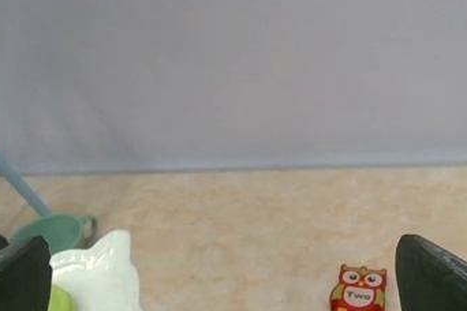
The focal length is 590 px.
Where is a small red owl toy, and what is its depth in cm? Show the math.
Position in the image: (359, 291)
Edges: (330, 293), (384, 300)
Apparent span = √((384 − 330)² + (300 − 293)²) = 54 px
True span ≈ 5.4 cm
Depth = focal length × true span / apparent span = 590 × 5.4 / 54 = 59.0 cm
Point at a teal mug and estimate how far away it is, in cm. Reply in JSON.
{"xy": [66, 229], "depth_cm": 70.2}
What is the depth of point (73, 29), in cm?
78.8
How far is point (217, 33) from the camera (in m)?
0.760
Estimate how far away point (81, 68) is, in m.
0.820
